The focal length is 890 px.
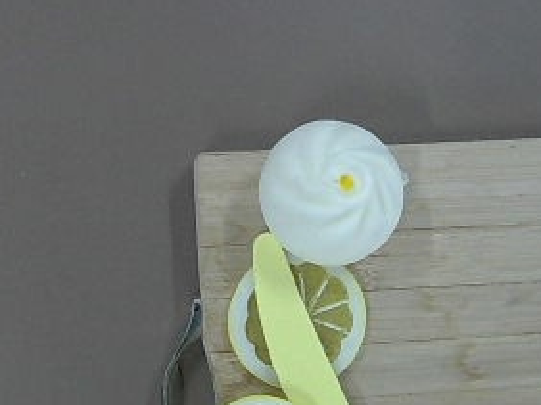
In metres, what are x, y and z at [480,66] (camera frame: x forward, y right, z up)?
(0.420, 0.097, 0.063)

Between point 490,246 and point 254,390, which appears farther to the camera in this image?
point 490,246

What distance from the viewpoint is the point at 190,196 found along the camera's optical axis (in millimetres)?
392

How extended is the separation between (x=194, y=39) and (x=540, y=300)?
0.192 m

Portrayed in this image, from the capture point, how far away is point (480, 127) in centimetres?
41.7

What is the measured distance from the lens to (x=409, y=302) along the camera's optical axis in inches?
15.28

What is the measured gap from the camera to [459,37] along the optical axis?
41.9 centimetres

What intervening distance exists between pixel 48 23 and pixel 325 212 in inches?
5.94

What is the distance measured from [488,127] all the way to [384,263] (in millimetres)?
85

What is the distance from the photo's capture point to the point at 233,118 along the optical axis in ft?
1.308

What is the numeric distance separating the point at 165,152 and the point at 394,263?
4.36 inches

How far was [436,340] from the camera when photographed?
0.388m

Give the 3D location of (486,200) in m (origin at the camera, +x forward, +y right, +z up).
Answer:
(0.399, 0.095, 0.001)

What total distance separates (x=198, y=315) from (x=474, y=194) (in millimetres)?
133

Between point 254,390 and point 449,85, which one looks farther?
point 449,85

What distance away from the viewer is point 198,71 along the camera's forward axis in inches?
15.68

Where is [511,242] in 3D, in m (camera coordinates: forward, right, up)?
(0.399, 0.106, -0.018)

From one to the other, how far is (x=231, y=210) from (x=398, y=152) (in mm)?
78

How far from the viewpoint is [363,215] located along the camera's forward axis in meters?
0.350

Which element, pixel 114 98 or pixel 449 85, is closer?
pixel 114 98

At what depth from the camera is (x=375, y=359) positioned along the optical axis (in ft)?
1.256
